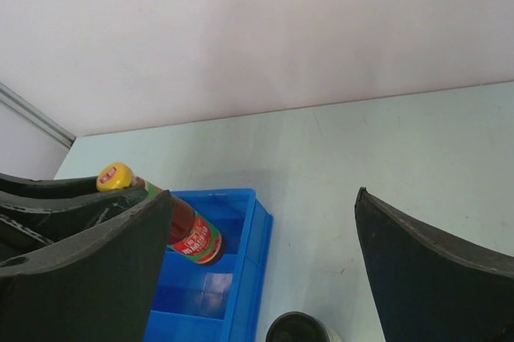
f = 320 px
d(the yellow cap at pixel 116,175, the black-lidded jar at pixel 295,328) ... 22 cm
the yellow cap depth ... 29 cm
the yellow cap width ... 3 cm
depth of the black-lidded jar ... 32 cm
